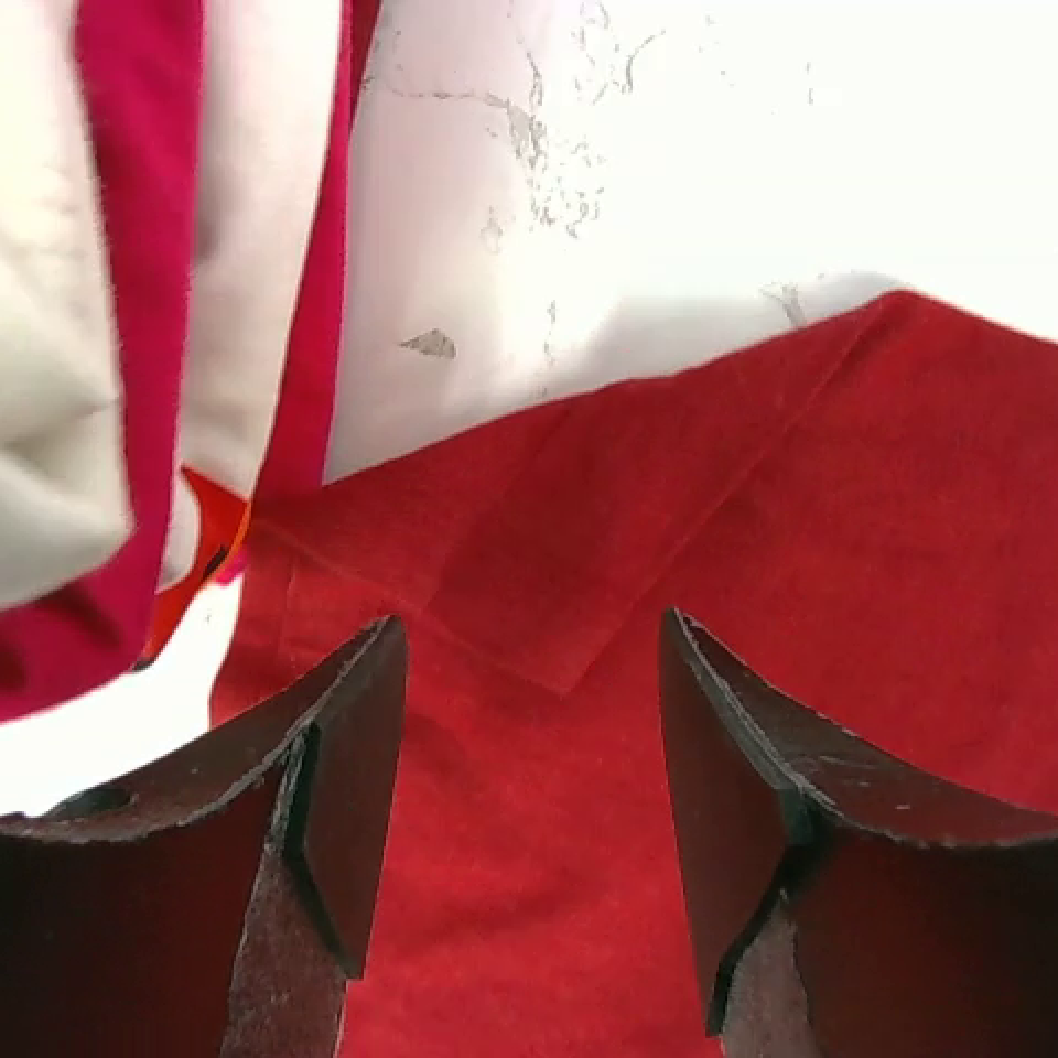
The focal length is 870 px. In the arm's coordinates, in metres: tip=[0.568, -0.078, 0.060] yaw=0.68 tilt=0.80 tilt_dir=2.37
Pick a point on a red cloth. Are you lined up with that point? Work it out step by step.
Red cloth: at (953, 523)
Going straight down, the gripper lands at: (551, 603)
Error right in the image ≈ 0.082 m
Error up in the image ≈ 0.017 m
Image right, in the arm's axes = (cos(yaw), sin(yaw)) = (cos(0.68), sin(0.68)) = (0.778, 0.629)
Image up, in the arm's axes = (-sin(yaw), cos(yaw)) = (-0.629, 0.778)
Move = error right · image right + error up · image up = 0.082 · (0.778, 0.629) + 0.017 · (-0.629, 0.778) = (0.053, 0.065) m
Goal = tip + move = (0.568, -0.078) + (0.053, 0.065) = (0.621, -0.013) m
Distance to move = √(0.053² + 0.065²) = 0.084 m
Lined up (within 0.02 m)? 0.084 ≥ 0.02, so no
